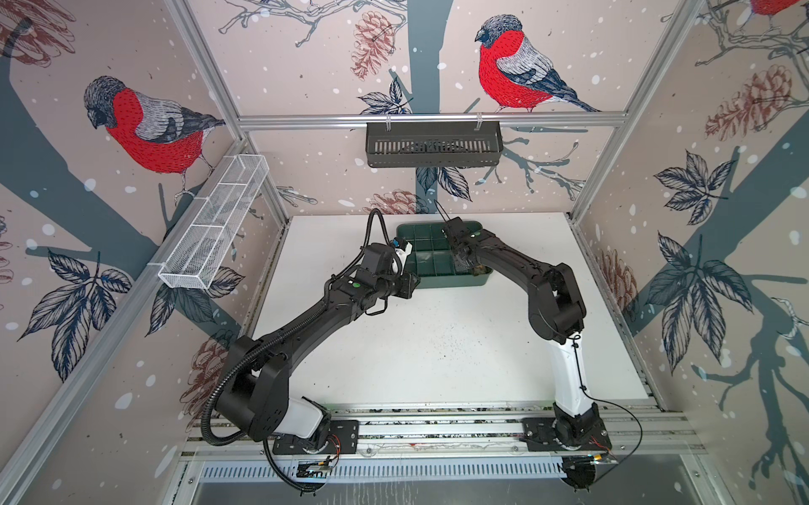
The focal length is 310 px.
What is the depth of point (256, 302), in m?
1.045
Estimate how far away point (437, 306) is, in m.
0.978
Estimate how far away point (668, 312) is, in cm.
80.8
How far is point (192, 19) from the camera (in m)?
0.740
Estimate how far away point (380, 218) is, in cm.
72.7
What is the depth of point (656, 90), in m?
0.854
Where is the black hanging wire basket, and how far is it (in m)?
(393, 148), 1.068 m
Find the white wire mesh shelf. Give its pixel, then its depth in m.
(193, 262), 0.706 m
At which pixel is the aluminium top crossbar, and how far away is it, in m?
(467, 120), 0.922 m
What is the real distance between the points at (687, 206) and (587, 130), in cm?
38.9
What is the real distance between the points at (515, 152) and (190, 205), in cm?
98.1
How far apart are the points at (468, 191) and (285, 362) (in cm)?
93.7
